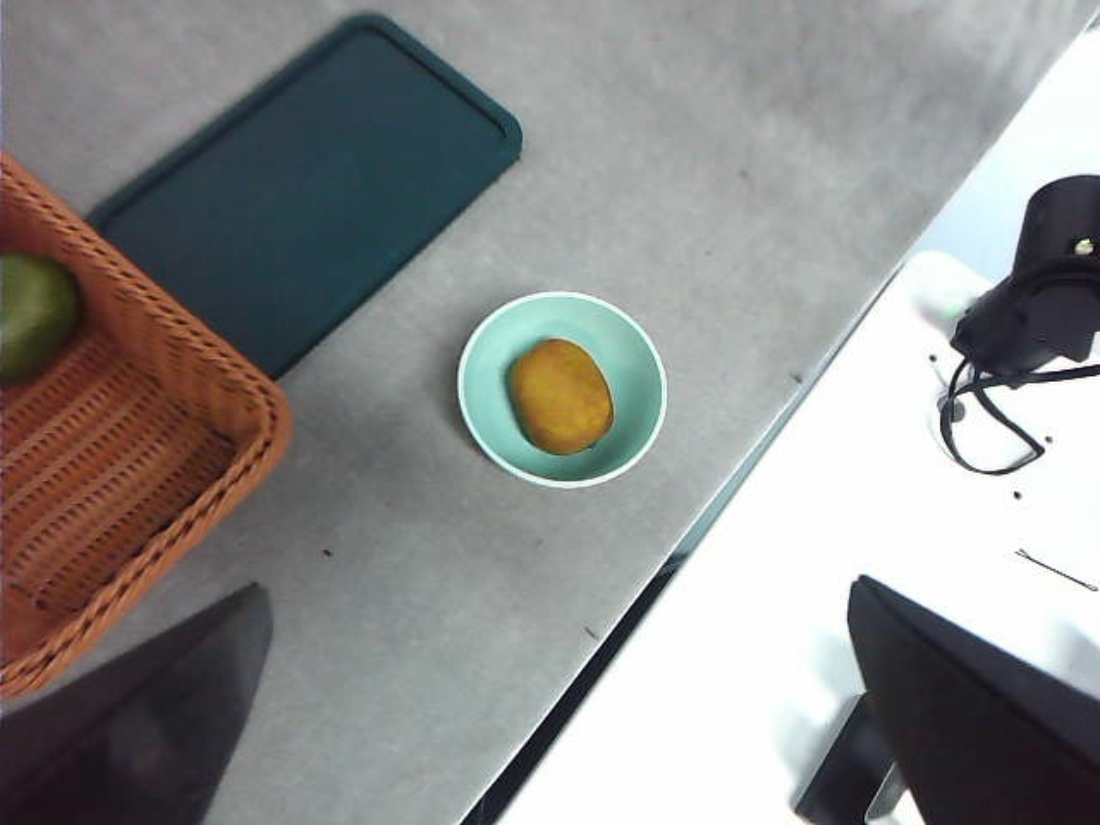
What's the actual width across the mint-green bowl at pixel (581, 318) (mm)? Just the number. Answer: 119
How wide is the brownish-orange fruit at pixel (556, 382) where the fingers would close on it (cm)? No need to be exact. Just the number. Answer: 5
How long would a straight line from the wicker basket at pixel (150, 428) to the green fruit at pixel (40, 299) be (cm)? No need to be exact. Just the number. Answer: 9
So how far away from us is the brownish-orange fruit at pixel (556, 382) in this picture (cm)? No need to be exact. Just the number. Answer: 45
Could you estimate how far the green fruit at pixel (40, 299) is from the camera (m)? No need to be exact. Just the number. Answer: 0.42
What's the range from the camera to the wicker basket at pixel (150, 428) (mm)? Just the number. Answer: 448
